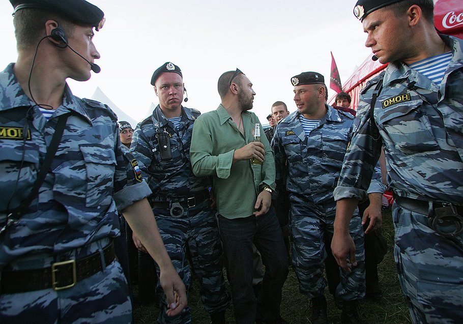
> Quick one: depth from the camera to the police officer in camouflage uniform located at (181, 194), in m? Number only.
2.281
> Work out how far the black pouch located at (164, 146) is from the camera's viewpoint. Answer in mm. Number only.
2305
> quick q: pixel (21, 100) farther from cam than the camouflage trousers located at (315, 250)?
nope
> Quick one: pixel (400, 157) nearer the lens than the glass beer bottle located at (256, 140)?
yep
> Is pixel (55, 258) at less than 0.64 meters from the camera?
nope
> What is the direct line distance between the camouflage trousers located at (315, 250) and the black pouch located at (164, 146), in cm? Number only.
119.0
